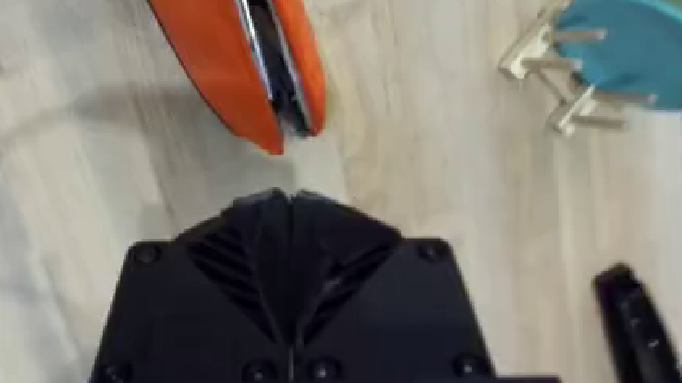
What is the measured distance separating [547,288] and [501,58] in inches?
8.18

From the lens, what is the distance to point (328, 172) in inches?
17.81

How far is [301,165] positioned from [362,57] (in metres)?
0.093

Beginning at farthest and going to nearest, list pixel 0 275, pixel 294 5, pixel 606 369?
pixel 606 369 → pixel 0 275 → pixel 294 5

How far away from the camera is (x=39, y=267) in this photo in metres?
0.400

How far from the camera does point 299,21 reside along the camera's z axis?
330 millimetres

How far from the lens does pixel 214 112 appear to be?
41.4cm

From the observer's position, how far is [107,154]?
397 millimetres

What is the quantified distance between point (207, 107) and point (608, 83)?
1.012 feet

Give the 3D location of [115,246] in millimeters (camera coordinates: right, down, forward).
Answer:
(-162, 40, 414)

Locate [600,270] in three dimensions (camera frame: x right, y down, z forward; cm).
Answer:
(23.0, 7.0, 55.7)

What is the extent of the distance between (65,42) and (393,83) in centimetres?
23.6

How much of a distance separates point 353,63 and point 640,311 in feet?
1.102

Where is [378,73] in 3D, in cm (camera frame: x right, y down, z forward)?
(2.8, -8.9, 44.6)

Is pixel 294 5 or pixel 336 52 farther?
pixel 336 52

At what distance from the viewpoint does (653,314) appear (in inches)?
21.41

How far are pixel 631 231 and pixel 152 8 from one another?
1.481 ft

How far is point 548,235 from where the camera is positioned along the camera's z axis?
530 mm

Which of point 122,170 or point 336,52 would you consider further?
point 336,52

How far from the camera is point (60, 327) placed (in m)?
0.414

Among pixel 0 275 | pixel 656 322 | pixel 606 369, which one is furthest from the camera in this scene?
pixel 606 369

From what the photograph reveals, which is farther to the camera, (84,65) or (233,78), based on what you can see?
(84,65)

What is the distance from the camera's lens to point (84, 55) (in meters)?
0.378
